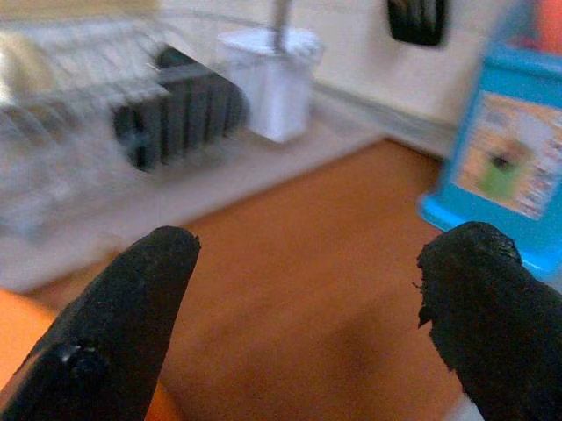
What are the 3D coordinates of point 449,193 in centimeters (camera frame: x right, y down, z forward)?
(14.4, -1.2, 30.1)

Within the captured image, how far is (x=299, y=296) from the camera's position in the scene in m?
0.237

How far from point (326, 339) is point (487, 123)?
19.2 centimetres

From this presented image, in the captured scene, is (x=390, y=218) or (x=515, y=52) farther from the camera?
(x=390, y=218)

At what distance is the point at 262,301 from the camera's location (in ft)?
0.761

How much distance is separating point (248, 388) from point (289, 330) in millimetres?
42

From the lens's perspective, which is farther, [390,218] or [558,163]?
[390,218]

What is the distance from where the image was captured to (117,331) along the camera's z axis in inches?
2.41

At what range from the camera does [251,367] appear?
0.197 meters

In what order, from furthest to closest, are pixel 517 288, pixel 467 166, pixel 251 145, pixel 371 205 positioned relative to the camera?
pixel 251 145
pixel 371 205
pixel 467 166
pixel 517 288

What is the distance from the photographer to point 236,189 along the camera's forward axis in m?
0.327

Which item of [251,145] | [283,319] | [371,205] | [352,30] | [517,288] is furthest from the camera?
[352,30]

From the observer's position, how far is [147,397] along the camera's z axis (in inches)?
2.72

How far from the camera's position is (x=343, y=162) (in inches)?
15.36

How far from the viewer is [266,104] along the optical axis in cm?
35.9

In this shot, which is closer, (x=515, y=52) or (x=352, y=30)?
(x=515, y=52)

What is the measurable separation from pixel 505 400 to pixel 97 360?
0.236 ft

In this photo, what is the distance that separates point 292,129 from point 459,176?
7.39 inches

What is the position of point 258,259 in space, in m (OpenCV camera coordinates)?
(-0.016, 0.038, 0.263)

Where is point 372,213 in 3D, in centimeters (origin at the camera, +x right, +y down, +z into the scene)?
(8.4, 0.5, 32.1)

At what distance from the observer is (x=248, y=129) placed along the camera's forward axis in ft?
1.234

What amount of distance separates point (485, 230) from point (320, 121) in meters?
0.373

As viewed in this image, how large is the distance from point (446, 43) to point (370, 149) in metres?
0.135
